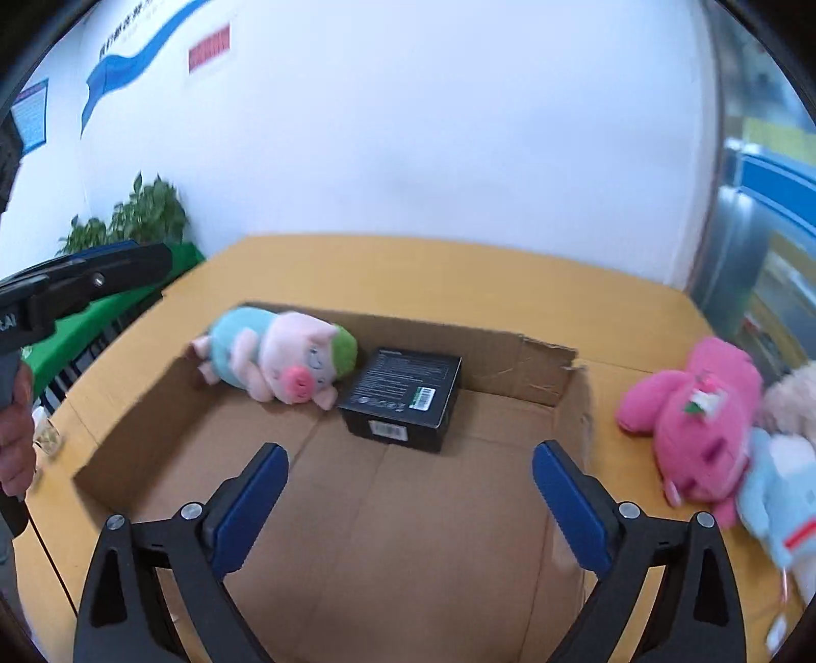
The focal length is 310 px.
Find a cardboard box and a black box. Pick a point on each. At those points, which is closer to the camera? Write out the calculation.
Cardboard box: at (392, 553), depth ≈ 22.0 cm
Black box: at (401, 399), depth ≈ 29.1 cm
Compare the depths: 22.0 < 29.1
Answer: cardboard box
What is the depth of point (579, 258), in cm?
67.4
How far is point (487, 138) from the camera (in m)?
0.566
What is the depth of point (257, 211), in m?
0.851
